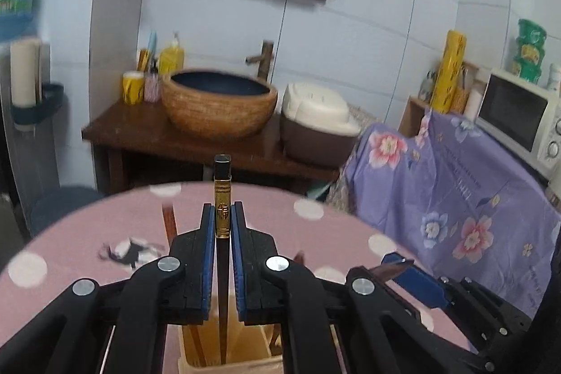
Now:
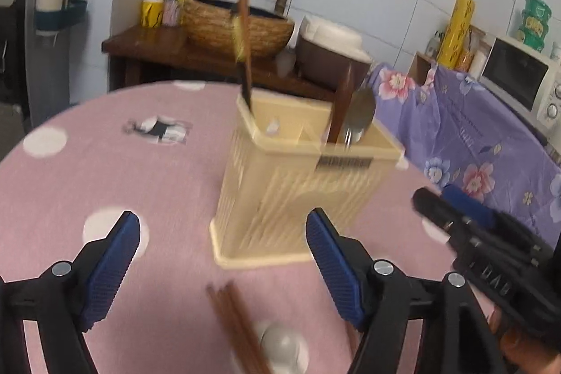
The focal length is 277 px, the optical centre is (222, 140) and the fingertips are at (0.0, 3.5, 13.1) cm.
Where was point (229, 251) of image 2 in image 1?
out of view
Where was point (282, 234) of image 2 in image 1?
out of view
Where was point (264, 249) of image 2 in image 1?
out of view
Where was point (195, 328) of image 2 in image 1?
out of view
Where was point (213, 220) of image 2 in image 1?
[180, 360]
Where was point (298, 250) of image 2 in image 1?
out of view
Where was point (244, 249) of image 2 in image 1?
out of view
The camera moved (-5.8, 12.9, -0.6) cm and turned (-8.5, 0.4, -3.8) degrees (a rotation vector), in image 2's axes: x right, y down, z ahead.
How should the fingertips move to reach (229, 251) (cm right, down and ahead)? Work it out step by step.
Same point in image 1: out of view, so can't triangulate
Depth by eye ~ 24.7 cm
Right of the camera ~ 0.6 cm
Down from the camera ~ 10.5 cm
From the fingertips = (right, down, depth) - fingertips = (0.6, 10.5, 24.7) - (0.0, 3.5, 13.1) = (0.6, 7.0, 11.6) cm
Would closing now pinch that exact spot? no
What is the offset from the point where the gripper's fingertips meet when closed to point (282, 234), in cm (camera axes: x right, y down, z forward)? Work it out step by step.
Same point in image 1: out of view, so can't triangulate
Depth by eye ~ 23.7 cm
Right of the camera ~ 5.4 cm
Down from the camera ~ 8.5 cm
From the fingertips = (right, down, depth) - fingertips = (5.4, 8.5, 23.7) - (0.0, 3.5, 13.1) = (5.4, 5.0, 10.6) cm
Would closing now pinch that exact spot? no
